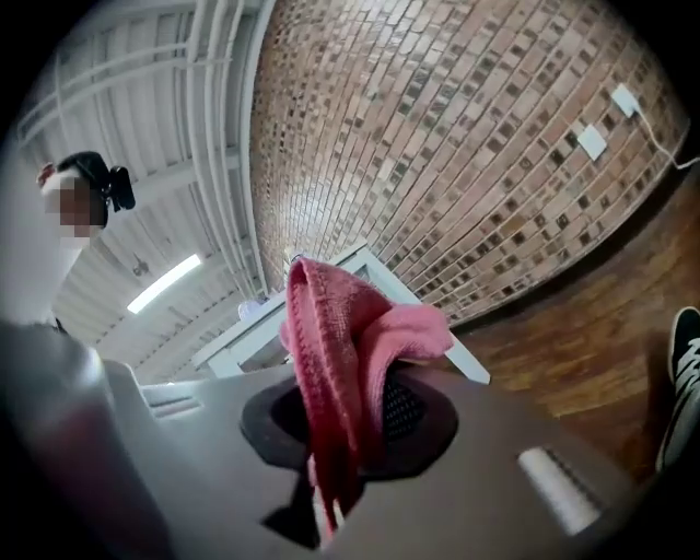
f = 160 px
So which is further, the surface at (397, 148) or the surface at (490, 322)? surface at (490, 322)
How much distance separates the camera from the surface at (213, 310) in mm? 3284
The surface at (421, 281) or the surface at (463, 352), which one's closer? surface at (463, 352)
